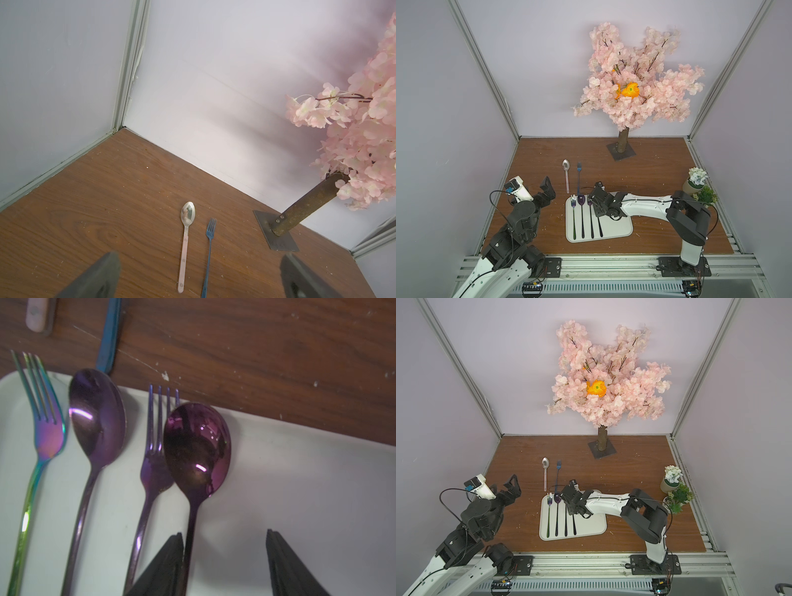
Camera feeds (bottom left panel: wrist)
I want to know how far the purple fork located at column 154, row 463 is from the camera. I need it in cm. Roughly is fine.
11 centimetres

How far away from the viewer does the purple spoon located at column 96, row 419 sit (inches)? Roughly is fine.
4 inches

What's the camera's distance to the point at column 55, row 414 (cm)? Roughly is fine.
13 centimetres

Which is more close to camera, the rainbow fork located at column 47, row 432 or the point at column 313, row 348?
the point at column 313, row 348

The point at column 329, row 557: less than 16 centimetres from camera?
yes

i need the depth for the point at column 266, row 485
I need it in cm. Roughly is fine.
10 centimetres

